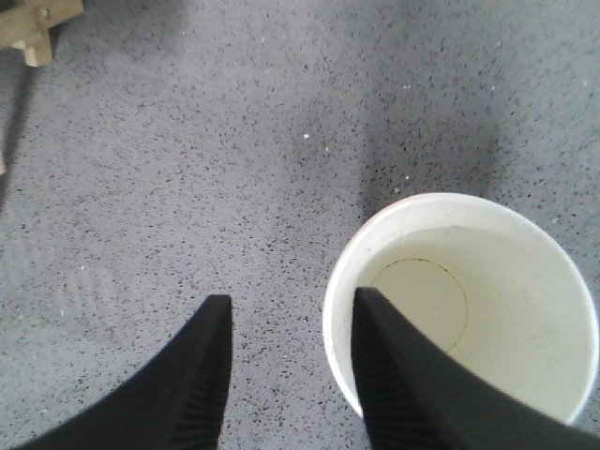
Q: depth from camera for the spot at (x=335, y=282)
Measure in inches.
A: 7 inches
Q: camera to the spot at (x=320, y=257) distance pls
Measure in inches.
A: 12 inches
Q: Find the depth of the spot at (x=412, y=56). Measure in inches.
A: 12 inches
Q: In this picture, how far from the camera is the spot at (x=479, y=250) in inches?
A: 8 inches
Q: Range to the spot at (x=239, y=425) in inches?
A: 11 inches
Q: What's the distance to the spot at (x=446, y=346) from the camera position in inches?
A: 11 inches
